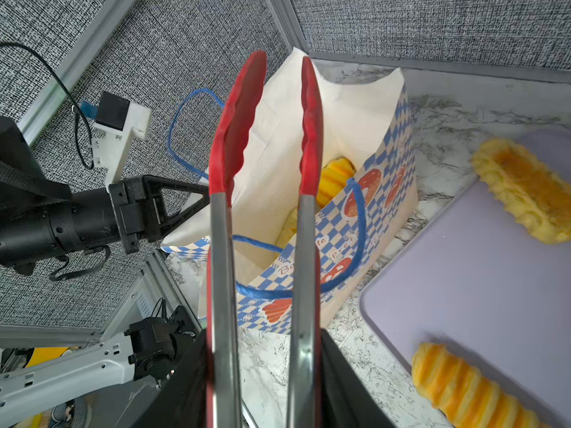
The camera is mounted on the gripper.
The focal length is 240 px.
* **end effector lateral offset to the ribbed roll at (469, 388):** right by 9 inches
* **EE-frame vertical error the ribbed roll at (469, 388):** down by 8 inches
* **forward distance from the fingertips along the approach axis to the lavender tray at (488, 278):** 7 inches
* **side shift to align with the boat-shaped pastry at (532, 189):** right by 13 inches
